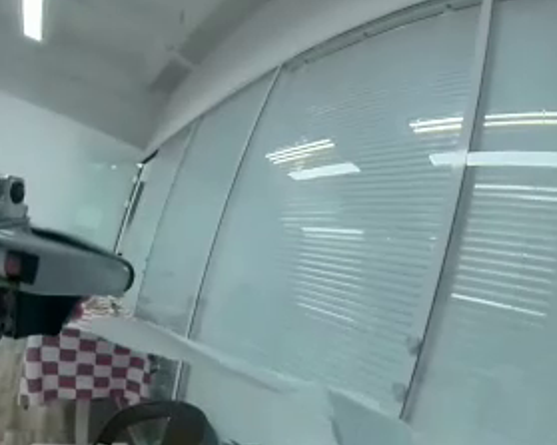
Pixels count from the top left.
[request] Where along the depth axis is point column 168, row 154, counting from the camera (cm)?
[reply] 260.7
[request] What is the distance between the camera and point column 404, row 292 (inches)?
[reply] 24.7
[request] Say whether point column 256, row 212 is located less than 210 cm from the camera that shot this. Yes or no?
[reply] Yes
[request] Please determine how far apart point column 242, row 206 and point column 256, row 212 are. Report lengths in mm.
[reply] 128
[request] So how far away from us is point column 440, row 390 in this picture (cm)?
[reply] 47.9
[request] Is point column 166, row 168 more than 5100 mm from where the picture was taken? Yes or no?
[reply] No
